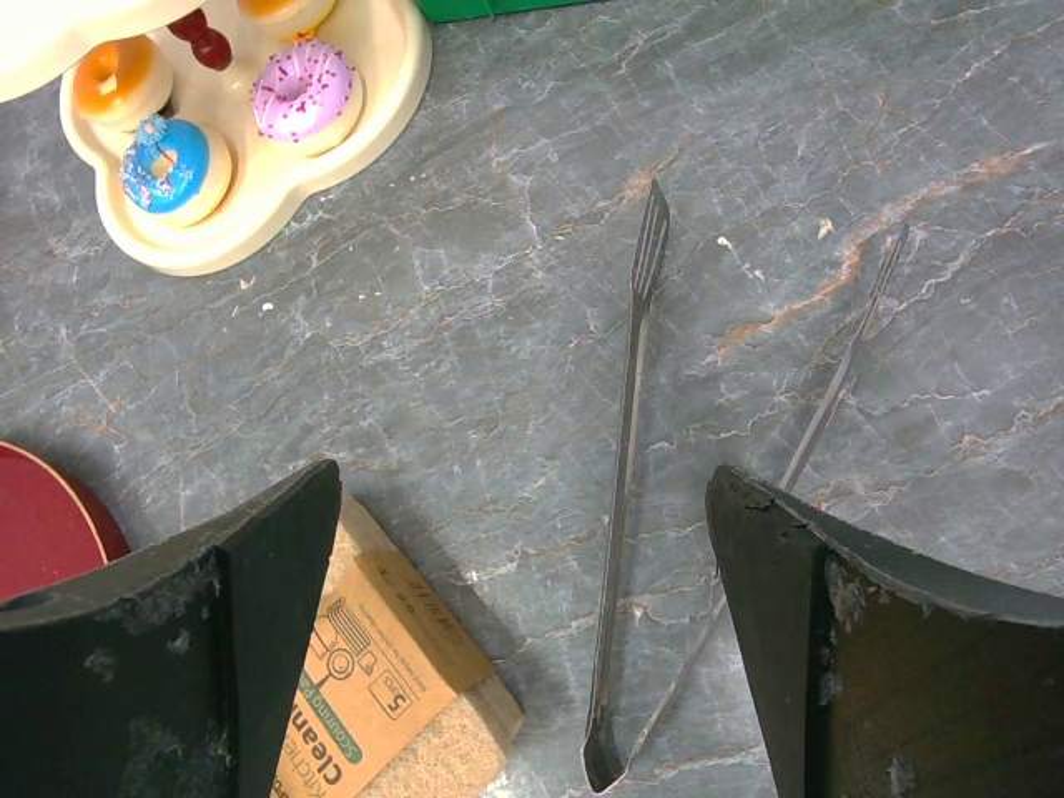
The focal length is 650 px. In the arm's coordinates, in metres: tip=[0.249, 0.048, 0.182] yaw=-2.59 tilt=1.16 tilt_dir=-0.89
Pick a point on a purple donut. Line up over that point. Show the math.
Purple donut: pixel (301, 92)
Going straight down, the gripper lands at: (623, 525)
Error right in the image ≈ -0.172 m
Error up in the image ≈ 0.254 m
Image right, in the arm's axes = (cos(yaw), sin(yaw)) = (cos(-2.59), sin(-2.59)) = (-0.852, -0.524)
Image up, in the arm's axes = (-sin(yaw), cos(yaw)) = (0.524, -0.852)
Move = error right × image right + error up × image up = -0.172 × (-0.852, -0.524) + 0.254 × (0.524, -0.852) = (0.280, -0.126) m
Target = tip + move = (0.249, 0.048) + (0.280, -0.126) = (0.529, -0.078) m
Distance to move = √(0.280² + (-0.126)²) = 0.307 m
Already lined up (within 0.02 m)? 0.307 ≥ 0.02, so no
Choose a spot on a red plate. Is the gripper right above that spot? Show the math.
Red plate: pixel (57, 531)
Going straight down, the gripper lands at: (623, 525)
Error right in the image ≈ -0.349 m
Error up in the image ≈ 0.006 m
Image right, in the arm's axes = (cos(yaw), sin(yaw)) = (cos(-2.59), sin(-2.59)) = (-0.852, -0.524)
Image up, in the arm's axes = (-sin(yaw), cos(yaw)) = (0.524, -0.852)
Move = error right × image right + error up × image up = -0.349 × (-0.852, -0.524) + 0.006 × (0.524, -0.852) = (0.300, 0.178) m
Target = tip + move = (0.249, 0.048) + (0.300, 0.178) = (0.549, 0.226) m
Distance to move = √(0.300² + 0.178²) = 0.349 m
Lined up (within 0.02 m)? 0.349 ≥ 0.02, so no
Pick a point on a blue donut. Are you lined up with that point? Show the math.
Blue donut: pixel (175, 140)
Going straight down, the gripper lands at: (623, 525)
Error right in the image ≈ -0.259 m
Error up in the image ≈ 0.238 m
Image right, in the arm's axes = (cos(yaw), sin(yaw)) = (cos(-2.59), sin(-2.59)) = (-0.852, -0.524)
Image up, in the arm's axes = (-sin(yaw), cos(yaw)) = (0.524, -0.852)
Move = error right × image right + error up × image up = -0.259 × (-0.852, -0.524) + 0.238 × (0.524, -0.852) = (0.345, -0.067) m
Target = tip + move = (0.249, 0.048) + (0.345, -0.067) = (0.594, -0.019) m
Distance to move = √(0.345² + (-0.067)²) = 0.351 m
Lined up (within 0.02 m)? 0.351 ≥ 0.02, so no
